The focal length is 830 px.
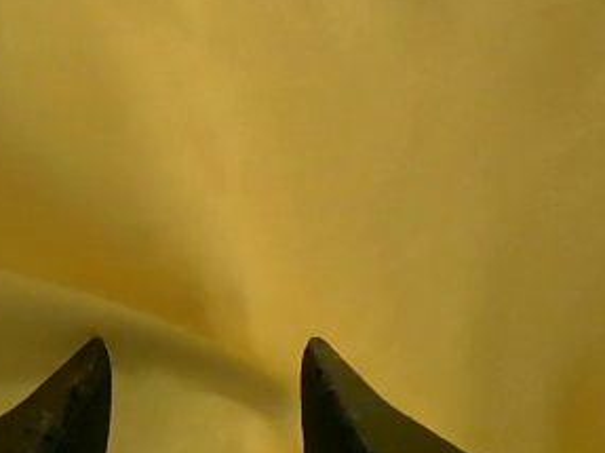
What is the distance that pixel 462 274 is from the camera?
19.0 cm

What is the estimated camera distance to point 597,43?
207mm

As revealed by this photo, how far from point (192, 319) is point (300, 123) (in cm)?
4.5

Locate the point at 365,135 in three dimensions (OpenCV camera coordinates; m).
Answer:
(0.013, -0.019, 0.176)

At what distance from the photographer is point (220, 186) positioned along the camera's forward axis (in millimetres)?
162

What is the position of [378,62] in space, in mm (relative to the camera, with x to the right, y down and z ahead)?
(15, -34, 176)

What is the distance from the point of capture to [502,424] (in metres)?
0.198

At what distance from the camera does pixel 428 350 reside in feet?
0.616

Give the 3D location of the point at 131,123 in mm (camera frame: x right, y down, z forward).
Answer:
(-32, -19, 151)

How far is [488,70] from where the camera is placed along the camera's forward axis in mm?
190

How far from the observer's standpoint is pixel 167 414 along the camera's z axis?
6.26 inches

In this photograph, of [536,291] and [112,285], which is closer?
[112,285]

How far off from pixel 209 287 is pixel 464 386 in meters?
0.069

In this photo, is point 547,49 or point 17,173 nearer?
point 17,173

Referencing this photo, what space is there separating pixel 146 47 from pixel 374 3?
1.97 inches

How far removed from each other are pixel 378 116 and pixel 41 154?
0.235 ft

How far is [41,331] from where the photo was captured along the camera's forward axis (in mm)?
143

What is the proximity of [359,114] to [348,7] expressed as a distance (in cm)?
2.2

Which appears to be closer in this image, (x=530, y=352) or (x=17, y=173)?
(x=17, y=173)

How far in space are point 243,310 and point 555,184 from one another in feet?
0.275

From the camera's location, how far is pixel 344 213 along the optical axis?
17.5 cm
